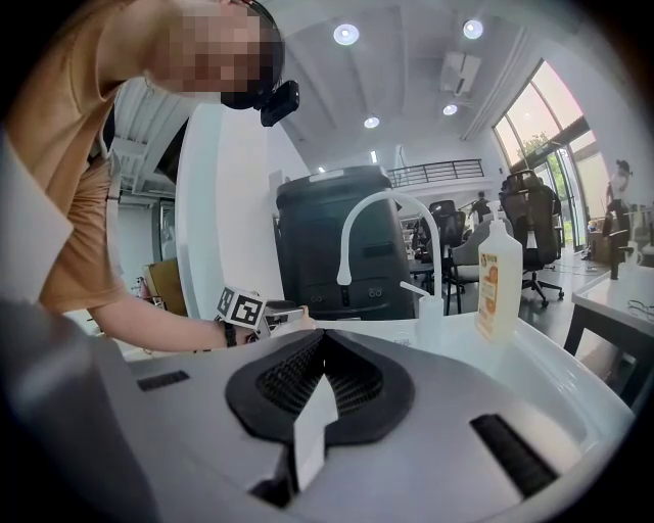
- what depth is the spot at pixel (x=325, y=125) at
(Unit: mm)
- Looks like 3932 mm.
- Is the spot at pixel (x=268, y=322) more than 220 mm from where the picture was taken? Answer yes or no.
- yes
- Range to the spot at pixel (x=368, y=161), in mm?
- Its depth is about 5045 mm.
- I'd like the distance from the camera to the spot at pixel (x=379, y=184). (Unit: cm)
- Depth: 55.1 cm.
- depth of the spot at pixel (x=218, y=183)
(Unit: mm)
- Its depth is about 354 mm.
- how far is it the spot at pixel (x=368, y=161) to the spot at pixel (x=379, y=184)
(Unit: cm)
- It comes to 569.1 cm.
